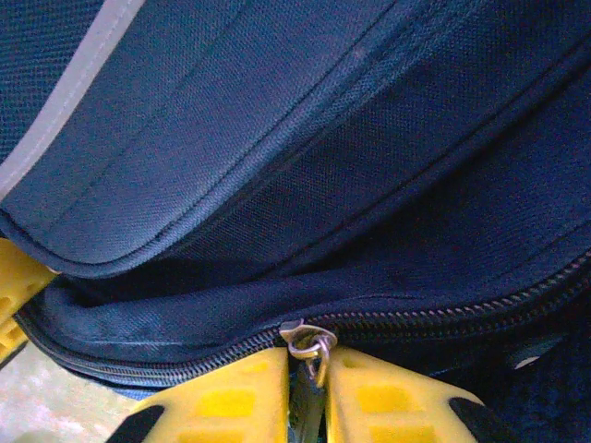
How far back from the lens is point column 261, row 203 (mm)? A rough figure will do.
102
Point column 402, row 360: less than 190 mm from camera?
Yes
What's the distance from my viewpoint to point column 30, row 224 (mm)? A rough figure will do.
126
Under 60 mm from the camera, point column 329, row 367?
No
